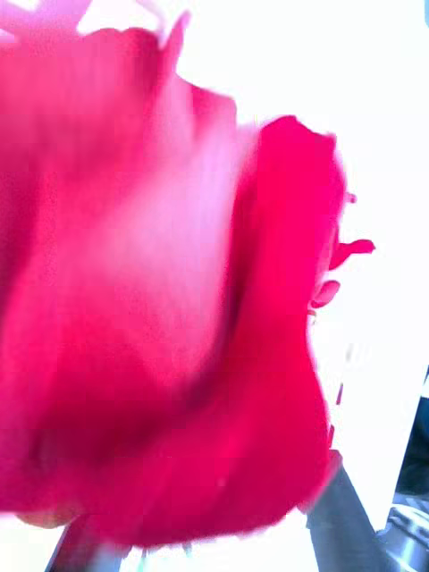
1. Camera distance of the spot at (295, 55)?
22.9 cm
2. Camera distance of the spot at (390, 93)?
30.4 cm
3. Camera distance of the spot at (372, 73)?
28.4 cm
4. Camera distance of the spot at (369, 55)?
27.6 cm
